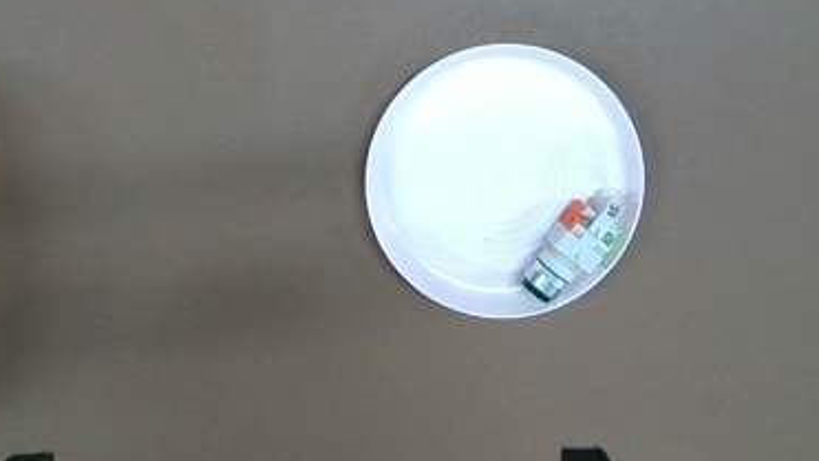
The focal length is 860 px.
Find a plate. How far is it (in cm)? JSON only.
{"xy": [500, 135], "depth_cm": 57.5}
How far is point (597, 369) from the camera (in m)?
0.60
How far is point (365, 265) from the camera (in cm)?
59.4
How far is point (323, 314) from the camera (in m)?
0.60
